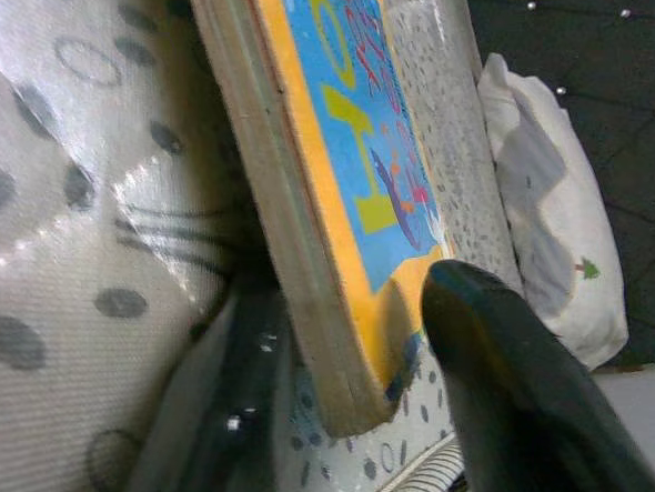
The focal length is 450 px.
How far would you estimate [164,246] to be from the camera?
7.8 centimetres

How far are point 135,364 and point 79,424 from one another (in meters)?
0.012

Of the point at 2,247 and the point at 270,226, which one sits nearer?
the point at 2,247

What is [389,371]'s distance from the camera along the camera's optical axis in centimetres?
9.1

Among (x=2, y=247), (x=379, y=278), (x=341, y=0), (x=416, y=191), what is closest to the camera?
(x=2, y=247)

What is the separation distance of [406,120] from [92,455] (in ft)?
0.579

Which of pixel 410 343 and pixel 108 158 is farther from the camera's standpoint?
pixel 410 343

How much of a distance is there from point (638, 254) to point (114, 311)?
3.539ft

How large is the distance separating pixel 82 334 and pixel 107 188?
2.3cm

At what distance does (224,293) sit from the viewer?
0.306 ft

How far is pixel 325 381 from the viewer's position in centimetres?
8.3

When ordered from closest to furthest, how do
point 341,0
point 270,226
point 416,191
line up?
point 270,226
point 341,0
point 416,191

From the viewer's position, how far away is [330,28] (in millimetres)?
120

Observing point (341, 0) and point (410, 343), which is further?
point (341, 0)

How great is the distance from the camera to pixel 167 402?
66 millimetres

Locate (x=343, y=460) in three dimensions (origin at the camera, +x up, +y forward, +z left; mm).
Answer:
(-53, 111, -4)

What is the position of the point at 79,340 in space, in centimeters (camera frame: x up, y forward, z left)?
(-1.4, 6.6, 3.6)

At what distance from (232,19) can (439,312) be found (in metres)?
0.066

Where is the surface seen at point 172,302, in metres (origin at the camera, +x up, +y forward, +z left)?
(-0.010, 0.079, 0.027)

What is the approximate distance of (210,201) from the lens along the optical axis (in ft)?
0.308

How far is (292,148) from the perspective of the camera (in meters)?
0.080

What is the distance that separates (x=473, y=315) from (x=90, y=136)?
0.069 m

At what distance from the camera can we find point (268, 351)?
0.236 feet
